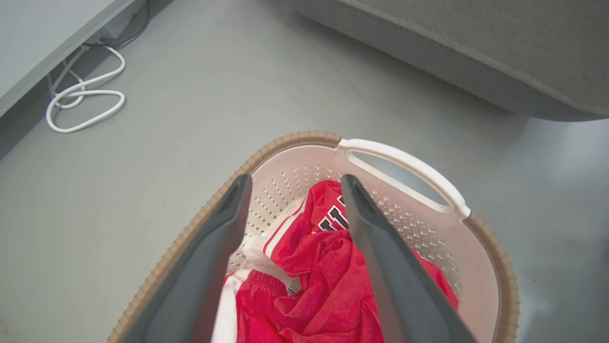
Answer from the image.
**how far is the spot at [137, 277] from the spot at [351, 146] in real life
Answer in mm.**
350 mm.

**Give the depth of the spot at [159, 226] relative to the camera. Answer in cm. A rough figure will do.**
34 cm.

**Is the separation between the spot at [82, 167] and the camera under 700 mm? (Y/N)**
Y.

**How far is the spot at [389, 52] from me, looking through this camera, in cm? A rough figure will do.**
37 cm.

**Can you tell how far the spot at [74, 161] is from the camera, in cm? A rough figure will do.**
39 cm.

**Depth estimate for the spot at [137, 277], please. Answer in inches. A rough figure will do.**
13 in.

